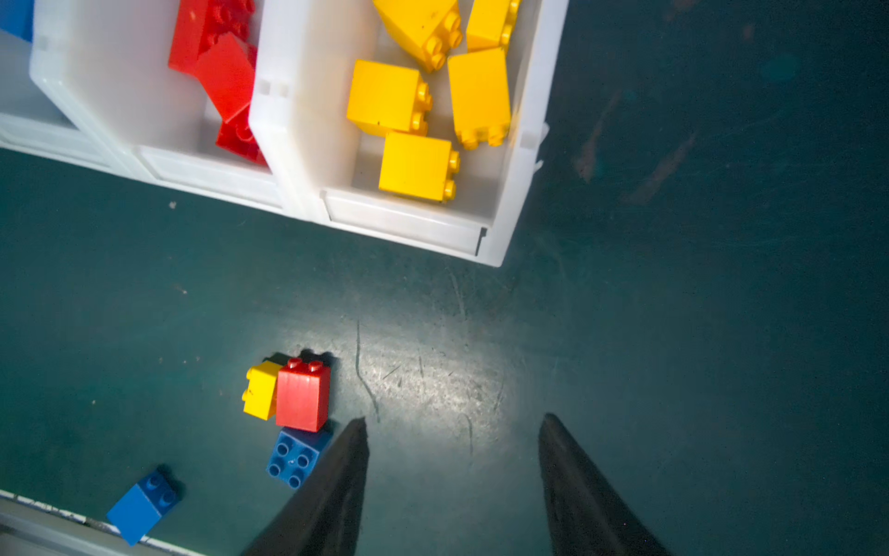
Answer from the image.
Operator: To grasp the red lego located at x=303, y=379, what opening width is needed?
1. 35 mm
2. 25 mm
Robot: 1
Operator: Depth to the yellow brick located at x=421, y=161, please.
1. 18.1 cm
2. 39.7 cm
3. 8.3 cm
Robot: 1
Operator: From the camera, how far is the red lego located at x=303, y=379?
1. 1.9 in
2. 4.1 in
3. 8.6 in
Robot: 3
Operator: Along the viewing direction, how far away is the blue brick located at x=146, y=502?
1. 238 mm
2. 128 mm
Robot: 1
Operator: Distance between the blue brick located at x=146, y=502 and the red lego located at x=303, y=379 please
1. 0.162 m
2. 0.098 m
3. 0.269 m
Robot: 1
